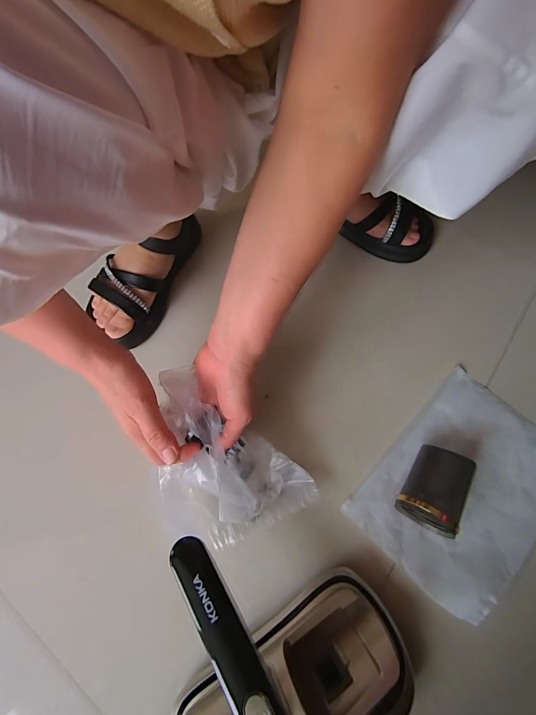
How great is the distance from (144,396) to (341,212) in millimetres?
228

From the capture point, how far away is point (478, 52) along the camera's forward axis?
0.186 meters

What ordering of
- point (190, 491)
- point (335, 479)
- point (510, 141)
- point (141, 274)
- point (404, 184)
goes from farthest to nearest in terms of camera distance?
point (141, 274) → point (335, 479) → point (190, 491) → point (404, 184) → point (510, 141)

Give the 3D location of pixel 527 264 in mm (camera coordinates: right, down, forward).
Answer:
(404, -145, 507)

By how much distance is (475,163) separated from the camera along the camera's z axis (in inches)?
9.49

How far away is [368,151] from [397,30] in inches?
2.74

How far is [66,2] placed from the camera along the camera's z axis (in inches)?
5.05

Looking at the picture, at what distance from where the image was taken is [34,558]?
1.271 ft

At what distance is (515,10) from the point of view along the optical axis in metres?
0.170

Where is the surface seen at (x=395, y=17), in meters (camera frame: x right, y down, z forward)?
(0.065, -0.173, 0.166)

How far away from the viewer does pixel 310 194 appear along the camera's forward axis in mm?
243

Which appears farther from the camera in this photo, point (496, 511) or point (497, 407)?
point (497, 407)

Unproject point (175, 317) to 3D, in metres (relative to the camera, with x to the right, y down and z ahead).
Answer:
(-0.147, -0.063, 0.518)

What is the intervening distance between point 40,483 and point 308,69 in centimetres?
52.6

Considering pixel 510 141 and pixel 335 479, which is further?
pixel 335 479

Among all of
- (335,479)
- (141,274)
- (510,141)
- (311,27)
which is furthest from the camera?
(141,274)

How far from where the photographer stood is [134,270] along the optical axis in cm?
44.9

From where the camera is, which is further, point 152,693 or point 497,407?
point 497,407

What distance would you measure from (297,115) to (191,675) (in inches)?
20.22

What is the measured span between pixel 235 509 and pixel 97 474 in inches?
8.48

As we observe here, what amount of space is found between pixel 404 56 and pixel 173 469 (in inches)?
15.22

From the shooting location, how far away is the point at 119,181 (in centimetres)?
16.9

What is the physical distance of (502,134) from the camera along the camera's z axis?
0.723 ft
